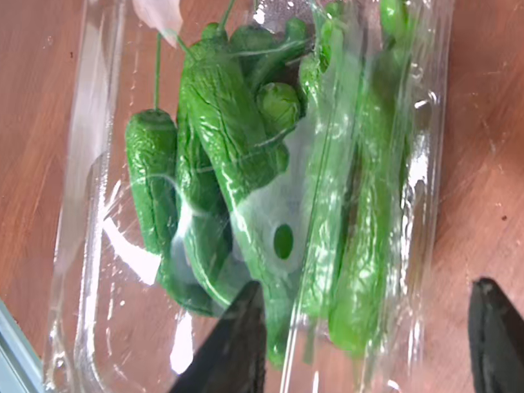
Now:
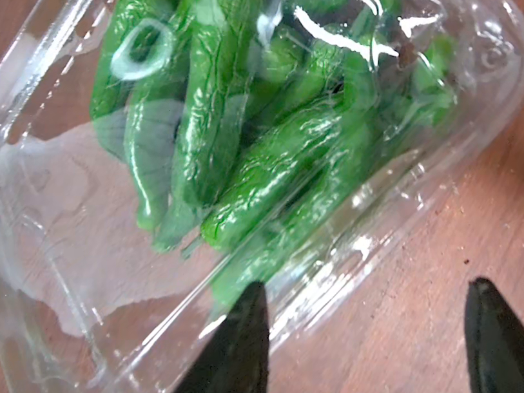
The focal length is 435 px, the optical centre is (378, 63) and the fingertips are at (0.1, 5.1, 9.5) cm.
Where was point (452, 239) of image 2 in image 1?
[489, 196]
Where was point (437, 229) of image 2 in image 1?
[475, 186]
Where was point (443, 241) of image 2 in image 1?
[480, 197]
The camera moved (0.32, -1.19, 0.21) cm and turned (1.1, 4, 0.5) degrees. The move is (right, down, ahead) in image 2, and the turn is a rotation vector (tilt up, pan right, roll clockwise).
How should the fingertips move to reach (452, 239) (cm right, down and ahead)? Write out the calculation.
Match in image 1: (489, 196)
Lens distortion: small
Corrected for the turn = (489, 196) rotated by (-1.1, -4, -0.5) degrees = (459, 202)
Disparity in y = 202 - 239 = -37 px
Pixels from centre = 202 - 63 = 139 px
Depth = (focal length * move down - pixels from centre * move ahead) / disparity = (435 * (-1.19) - 139 * 0.21) / (-37) = (-517.65 - 29.19) / (-37) = -546.84 / (-37) = 14.8 cm
Right of the camera: about 2.5 cm
Down from the camera: about 5.6 cm
From the fingertips = (right, down, depth) - fingertips = (2.5, 5.6, 14.8) - (0.1, 5.1, 9.5) = (2.4, 0.5, 5.3) cm
Between the fingers? no
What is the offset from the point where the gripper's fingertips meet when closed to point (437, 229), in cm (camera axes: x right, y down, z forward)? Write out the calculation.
Match in image 1: (475, 186)
Lens distortion: small
Corrected for the turn = (475, 186) rotated by (-1.1, -4, -0.5) degrees = (445, 193)
Disparity in y = 193 - 229 = -36 px
Pixels from centre = 193 - 63 = 130 px
Depth = (focal length * move down - pixels from centre * move ahead) / disparity = (435 * (-1.19) - 130 * 0.21) / (-36) = (-517.65 - 27.3) / (-36) = -544.95 / (-36) = 15.1 cm
Right of the camera: about 2.1 cm
Down from the camera: about 5.4 cm
From the fingertips = (right, down, depth) - fingertips = (2.1, 5.4, 15.1) - (0.1, 5.1, 9.5) = (2.0, 0.3, 5.6) cm
Between the fingers? no
